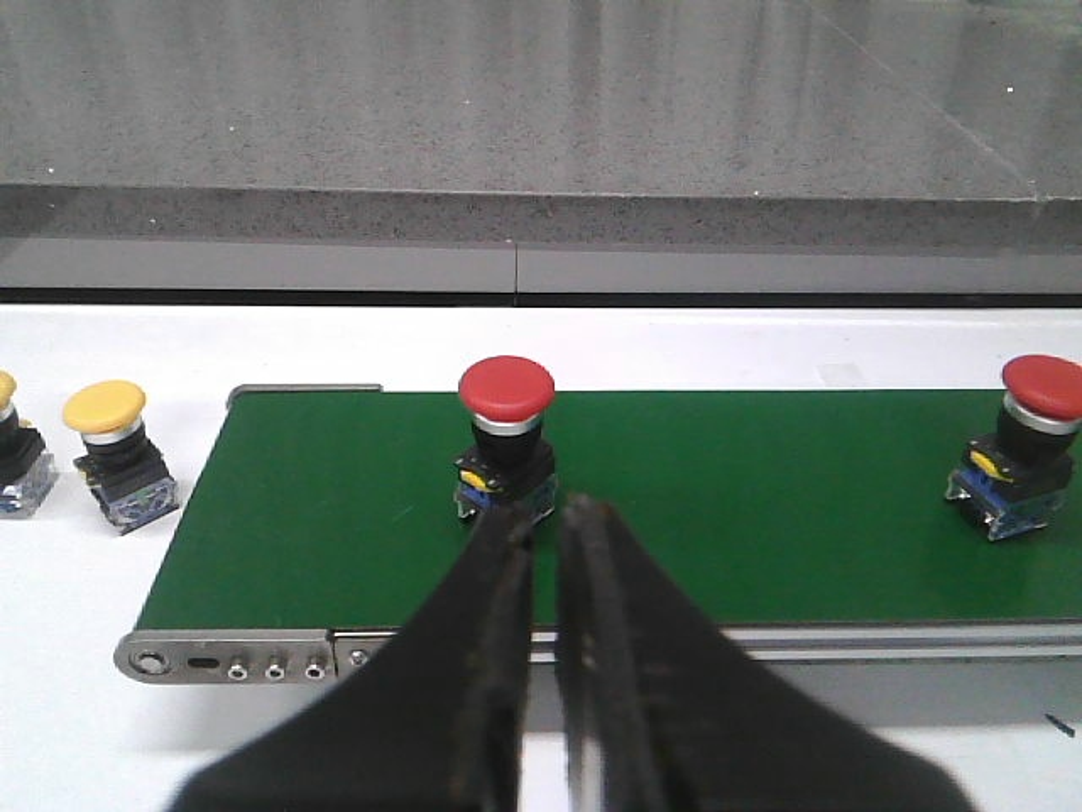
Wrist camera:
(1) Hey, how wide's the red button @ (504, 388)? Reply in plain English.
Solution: Roughly 38 millimeters.
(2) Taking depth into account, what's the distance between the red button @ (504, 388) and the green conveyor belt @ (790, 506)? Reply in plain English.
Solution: Straight line: 147 millimeters.
